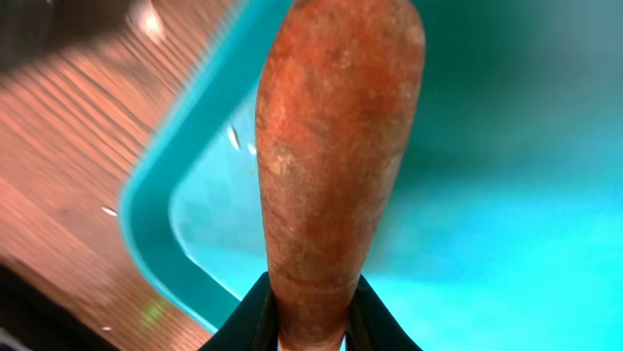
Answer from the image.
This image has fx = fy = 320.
Can you tell if pixel x=37, y=260 is more than 0.1 meters away from the camera? Answer yes or no.
Answer: Yes
is pixel x=180, y=272 behind pixel x=469, y=37 depth-wise
Answer yes or no.
Answer: Yes
how far away is pixel x=350, y=287 from the camera in this shot
Give it in meters. No need to be exact.
Answer: Seen from the camera, pixel x=350, y=287 lies at a depth of 0.07 meters.
Let me know whether pixel x=555, y=211 is farther from the camera than 0.044 meters. Answer yes or no.
Answer: Yes
How far from the camera would you say pixel x=252, y=23 is? Give it in meters. No need to be exact.
Answer: The scene depth at pixel x=252, y=23 is 0.09 meters.
What's the depth of pixel x=39, y=202 in this frame? Give it in meters. No need to be exact.
Answer: Pixel x=39, y=202 has a depth from the camera of 0.17 meters.
